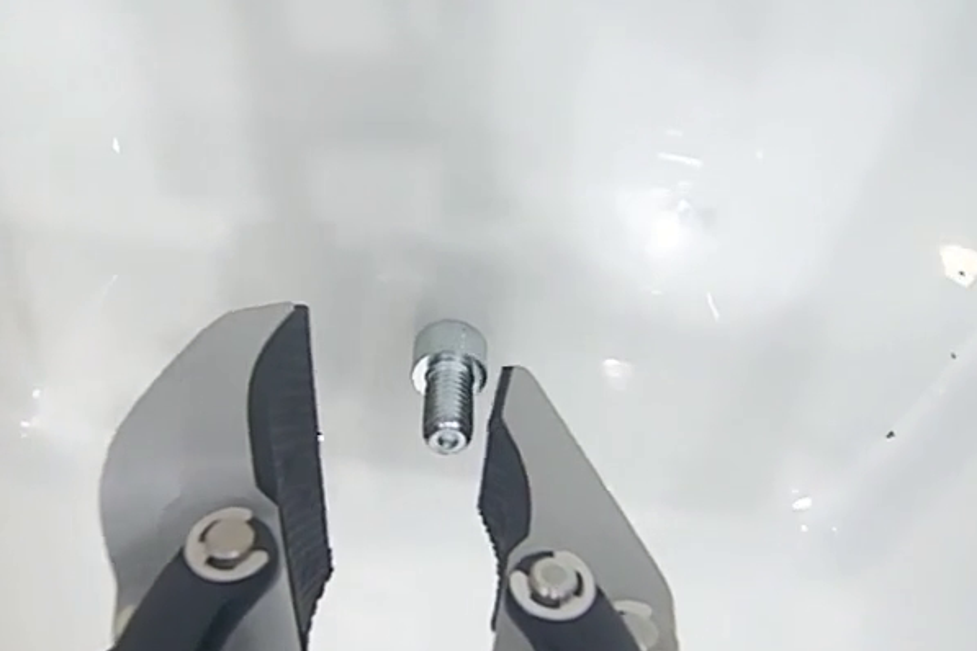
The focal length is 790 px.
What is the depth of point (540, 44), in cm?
9.8
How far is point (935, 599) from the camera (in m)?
0.14
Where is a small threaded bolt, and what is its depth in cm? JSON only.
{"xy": [449, 377], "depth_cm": 12.7}
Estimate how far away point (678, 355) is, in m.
0.13
